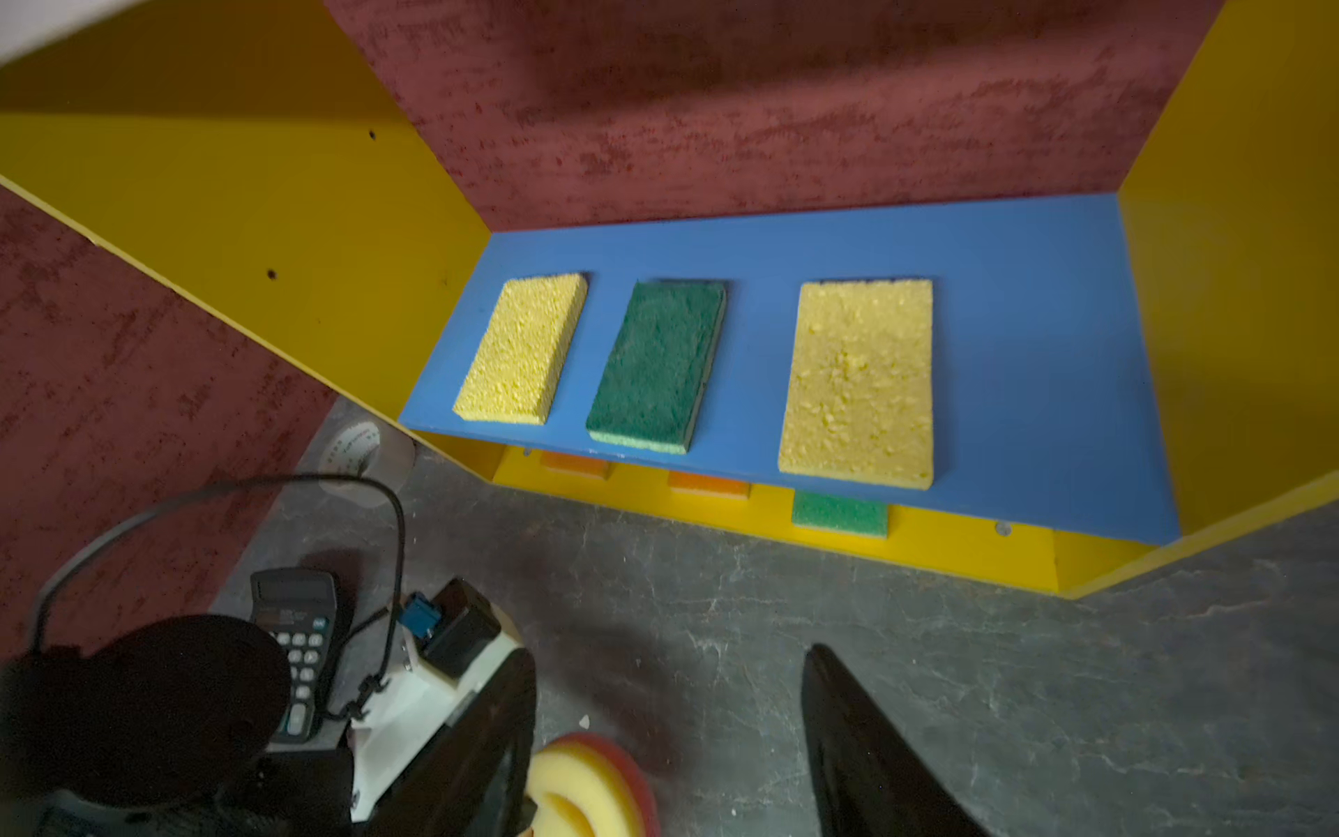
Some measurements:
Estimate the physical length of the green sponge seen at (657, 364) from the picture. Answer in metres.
0.12 m

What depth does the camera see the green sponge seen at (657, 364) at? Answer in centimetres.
31 cm

